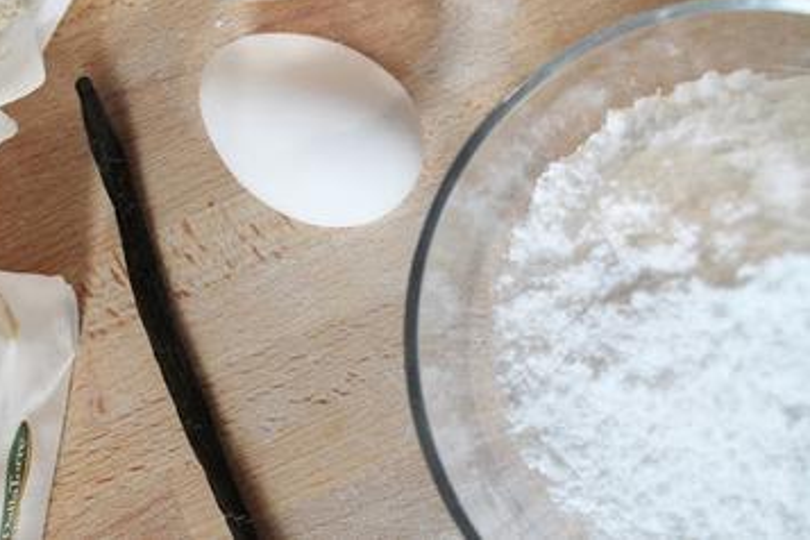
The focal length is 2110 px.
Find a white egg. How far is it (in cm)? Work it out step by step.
Pixel: (311, 128)
Edges: (207, 64), (411, 187)
Span in pixels = √((411 - 207)² + (187 - 64)²) = 238 px
True span ≈ 5.6 cm
Distance = focal length · true span / span in pixels = 2110 · 5.6 / 238 = 49.6 cm
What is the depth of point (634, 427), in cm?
47.5
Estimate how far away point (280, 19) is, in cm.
52.7
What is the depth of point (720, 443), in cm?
46.9
